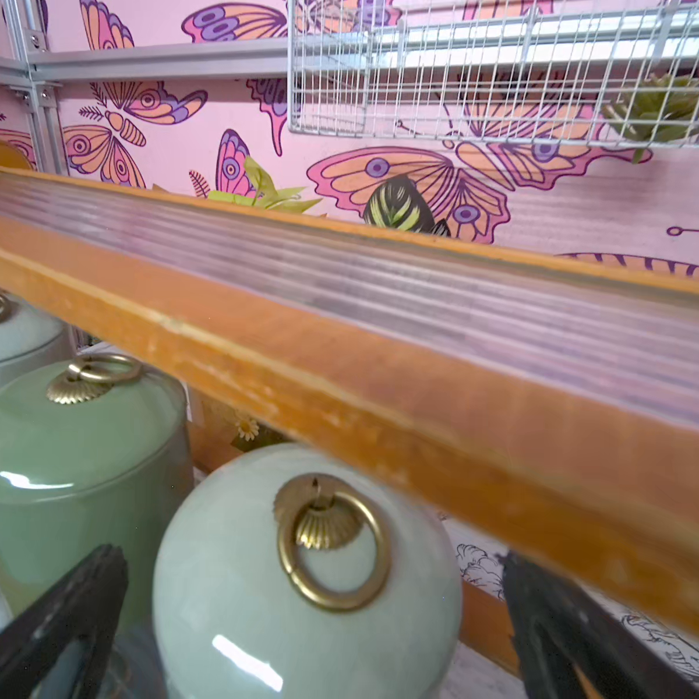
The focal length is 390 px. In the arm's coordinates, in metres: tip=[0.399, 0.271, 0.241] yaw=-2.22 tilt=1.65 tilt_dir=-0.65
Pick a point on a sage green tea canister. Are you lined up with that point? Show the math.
Sage green tea canister: at (70, 462)
Where the gripper would land, going straight down: (313, 567)
Gap right in the picture ≈ -0.075 m
Gap up in the picture ≈ 0.031 m
Picture right, in the arm's axes = (cos(yaw), sin(yaw)) = (cos(-2.22), sin(-2.22)) = (-0.605, -0.797)
Picture up, in the arm's axes = (-sin(yaw), cos(yaw)) = (0.797, -0.605)
Move = gap right · picture right + gap up · picture up = -0.075 · (-0.605, -0.797) + 0.031 · (0.797, -0.605) = (0.070, 0.041) m
New position = tip + move = (0.399, 0.271) + (0.070, 0.041) = (0.469, 0.312) m
Distance to move = √(0.070² + 0.041²) = 0.081 m
Lined up (within 0.02 m)? 0.081 ≥ 0.02, so no
